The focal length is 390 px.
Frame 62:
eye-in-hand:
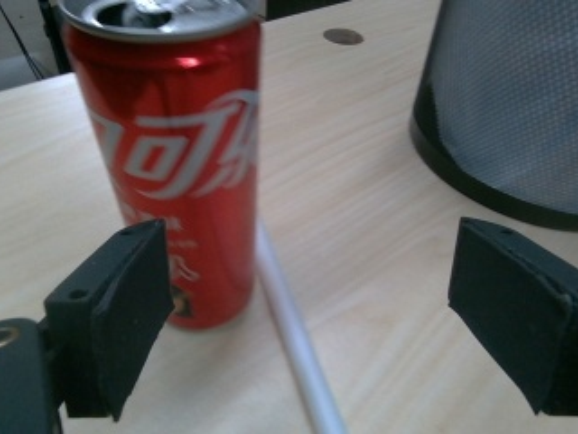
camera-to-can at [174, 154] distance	11.9 cm.
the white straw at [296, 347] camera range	19.4 cm.
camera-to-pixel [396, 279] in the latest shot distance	23.0 cm.
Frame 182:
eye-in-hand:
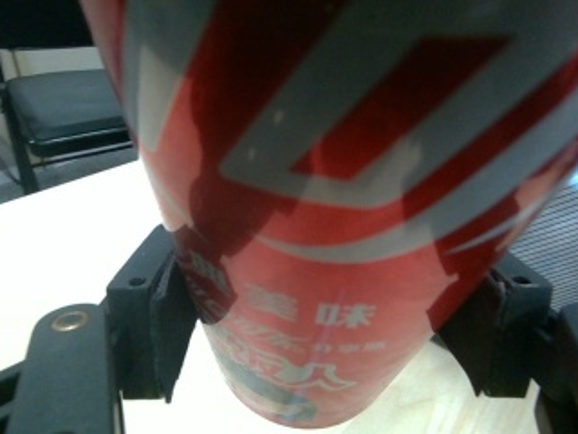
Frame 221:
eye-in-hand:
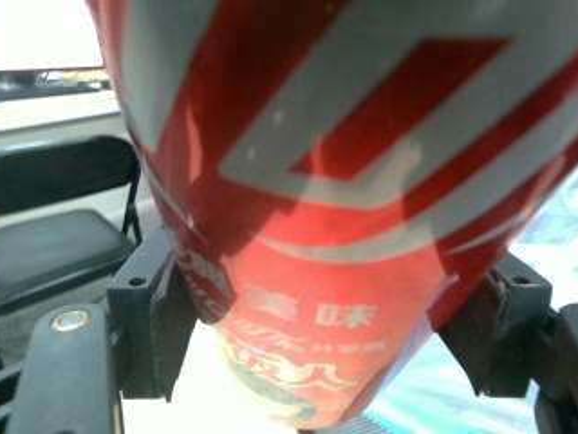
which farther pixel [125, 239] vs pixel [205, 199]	Pixel [125, 239].
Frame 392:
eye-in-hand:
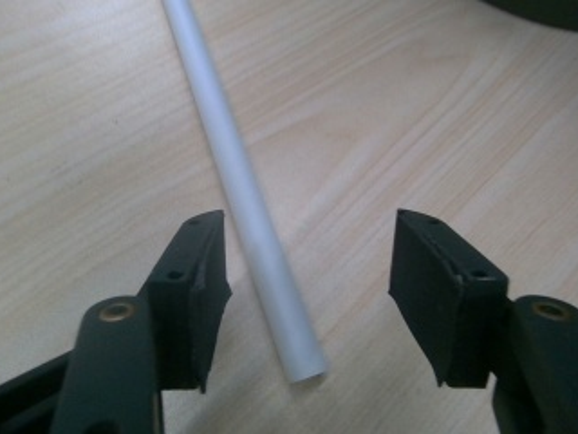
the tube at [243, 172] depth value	14.8 cm.
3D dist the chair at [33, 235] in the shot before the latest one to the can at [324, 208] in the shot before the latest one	132.5 cm.
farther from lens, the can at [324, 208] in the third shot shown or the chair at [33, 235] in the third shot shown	The chair.
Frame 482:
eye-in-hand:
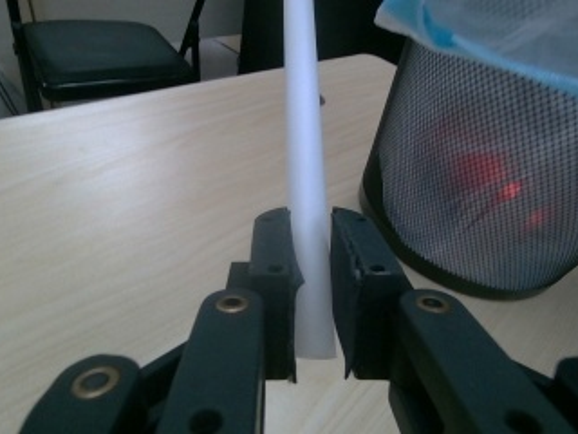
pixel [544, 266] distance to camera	28.7 cm.
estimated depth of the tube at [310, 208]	10.4 cm.
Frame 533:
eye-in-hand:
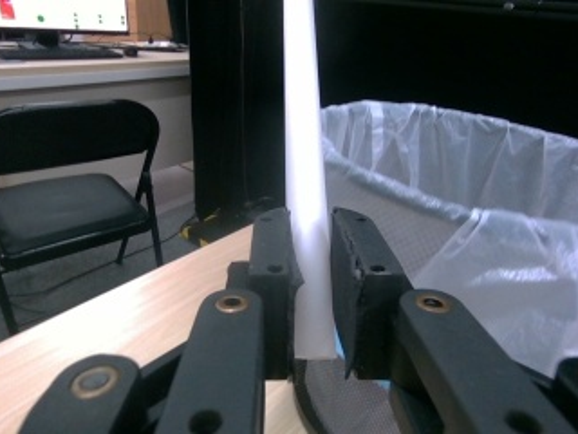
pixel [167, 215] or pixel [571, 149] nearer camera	Pixel [571, 149].
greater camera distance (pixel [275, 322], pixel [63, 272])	Pixel [63, 272].
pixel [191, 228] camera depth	182.3 cm.
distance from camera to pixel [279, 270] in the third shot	4.9 cm.
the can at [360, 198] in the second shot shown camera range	4.2 cm.
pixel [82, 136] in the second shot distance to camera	92.7 cm.
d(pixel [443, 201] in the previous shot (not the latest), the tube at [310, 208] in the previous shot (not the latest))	20.5 cm.
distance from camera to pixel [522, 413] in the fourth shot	6.5 cm.
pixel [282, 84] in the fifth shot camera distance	54.4 cm.
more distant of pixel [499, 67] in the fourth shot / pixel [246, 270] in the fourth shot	Pixel [499, 67] in the fourth shot.
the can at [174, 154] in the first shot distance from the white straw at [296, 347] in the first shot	11.9 cm.
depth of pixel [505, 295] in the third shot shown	7.2 cm.
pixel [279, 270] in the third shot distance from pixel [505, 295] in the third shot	4.6 cm.
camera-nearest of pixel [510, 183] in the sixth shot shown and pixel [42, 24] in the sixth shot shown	Pixel [510, 183] in the sixth shot shown.
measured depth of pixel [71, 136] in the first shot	29.9 cm.
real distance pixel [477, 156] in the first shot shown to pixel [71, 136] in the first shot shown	30.0 cm.
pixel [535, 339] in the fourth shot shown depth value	6.2 cm.
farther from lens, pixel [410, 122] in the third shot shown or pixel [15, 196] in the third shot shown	Pixel [15, 196] in the third shot shown.
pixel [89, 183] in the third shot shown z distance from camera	97.3 cm.
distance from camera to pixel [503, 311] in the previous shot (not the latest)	30.4 cm.
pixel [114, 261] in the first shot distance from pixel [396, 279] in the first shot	18.5 cm.
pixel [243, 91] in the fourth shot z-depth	16.9 cm.
